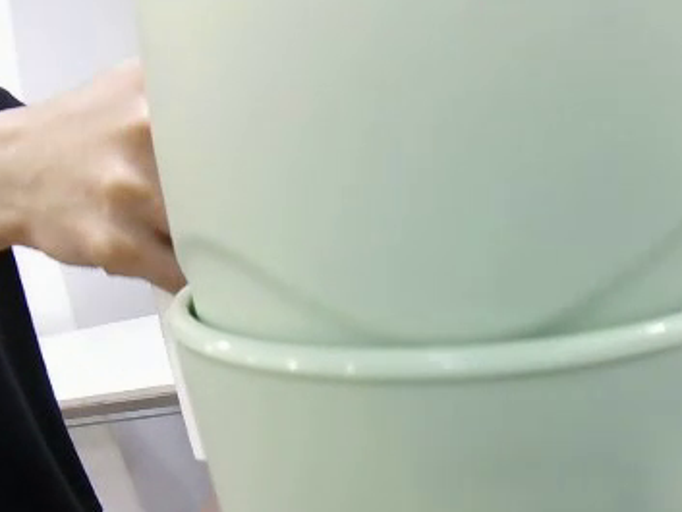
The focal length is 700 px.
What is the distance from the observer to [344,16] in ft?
0.189

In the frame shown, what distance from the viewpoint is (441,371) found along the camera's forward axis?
61 millimetres

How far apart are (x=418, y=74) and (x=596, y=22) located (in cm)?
1.6

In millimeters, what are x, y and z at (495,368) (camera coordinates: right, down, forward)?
(14, 10, 60)

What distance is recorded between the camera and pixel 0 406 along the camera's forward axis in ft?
1.940

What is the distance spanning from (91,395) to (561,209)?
1.273 m

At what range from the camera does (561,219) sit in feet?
0.195

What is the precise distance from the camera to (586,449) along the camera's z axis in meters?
0.062

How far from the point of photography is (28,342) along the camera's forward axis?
2.230 ft

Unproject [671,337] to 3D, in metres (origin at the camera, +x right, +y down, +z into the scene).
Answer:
(0.031, 0.007, 0.061)

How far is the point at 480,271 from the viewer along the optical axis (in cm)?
6.1

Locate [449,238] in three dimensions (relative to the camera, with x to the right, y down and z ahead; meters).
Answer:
(0.009, -0.002, 0.061)

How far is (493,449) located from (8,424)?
0.639 metres

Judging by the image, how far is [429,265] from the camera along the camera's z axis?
0.202 feet

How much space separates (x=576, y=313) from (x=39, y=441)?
67.1cm

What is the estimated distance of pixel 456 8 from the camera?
0.055m

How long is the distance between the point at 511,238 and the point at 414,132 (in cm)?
1.2
